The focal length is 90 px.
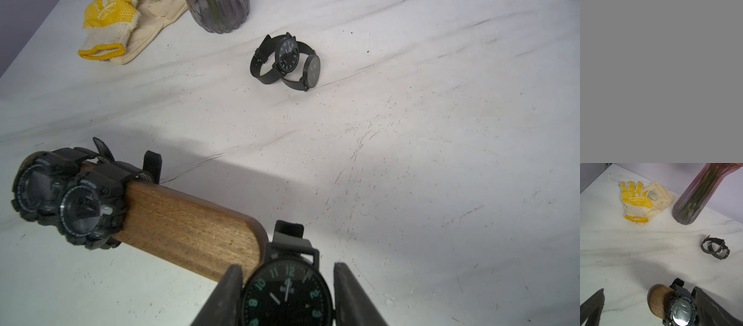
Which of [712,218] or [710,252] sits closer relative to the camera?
[710,252]

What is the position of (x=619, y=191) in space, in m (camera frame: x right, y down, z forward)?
(-0.168, -0.198, 0.347)

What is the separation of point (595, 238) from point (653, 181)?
391 millimetres

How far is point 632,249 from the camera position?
26.9cm

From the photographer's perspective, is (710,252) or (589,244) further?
(710,252)

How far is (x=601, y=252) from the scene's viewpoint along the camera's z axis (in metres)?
0.233

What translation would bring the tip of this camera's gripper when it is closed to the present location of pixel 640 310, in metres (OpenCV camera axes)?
(-0.040, 0.095, 0.118)

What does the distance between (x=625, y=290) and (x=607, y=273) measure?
0.061 metres

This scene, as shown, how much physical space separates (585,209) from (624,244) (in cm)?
16.7

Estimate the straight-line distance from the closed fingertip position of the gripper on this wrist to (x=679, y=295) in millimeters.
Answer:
84

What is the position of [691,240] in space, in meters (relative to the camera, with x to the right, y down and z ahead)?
(0.114, -0.017, 0.372)

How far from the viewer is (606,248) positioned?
0.792ft

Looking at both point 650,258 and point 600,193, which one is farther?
point 600,193

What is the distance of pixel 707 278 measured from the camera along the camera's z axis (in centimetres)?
32.2

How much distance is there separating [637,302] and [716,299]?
23.7cm

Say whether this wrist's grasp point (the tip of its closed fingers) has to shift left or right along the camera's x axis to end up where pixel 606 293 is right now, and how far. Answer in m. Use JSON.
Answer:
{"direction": "left", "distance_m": 0.117}

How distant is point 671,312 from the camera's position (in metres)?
0.147

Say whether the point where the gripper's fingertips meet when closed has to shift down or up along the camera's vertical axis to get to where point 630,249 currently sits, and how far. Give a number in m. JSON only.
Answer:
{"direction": "up", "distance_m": 0.035}

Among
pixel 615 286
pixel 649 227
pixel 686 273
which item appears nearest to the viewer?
pixel 615 286

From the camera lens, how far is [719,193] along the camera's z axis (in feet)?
1.554

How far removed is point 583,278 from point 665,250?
232 mm

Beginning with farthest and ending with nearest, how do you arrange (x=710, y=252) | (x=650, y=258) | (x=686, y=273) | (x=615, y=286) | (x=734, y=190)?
(x=734, y=190), (x=710, y=252), (x=686, y=273), (x=650, y=258), (x=615, y=286)

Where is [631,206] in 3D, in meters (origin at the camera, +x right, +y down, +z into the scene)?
(-0.102, -0.121, 0.303)

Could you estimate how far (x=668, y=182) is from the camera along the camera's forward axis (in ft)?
1.520

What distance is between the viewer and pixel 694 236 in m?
0.387

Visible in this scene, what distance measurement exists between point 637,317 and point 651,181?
20.00 inches

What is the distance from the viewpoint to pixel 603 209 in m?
0.289
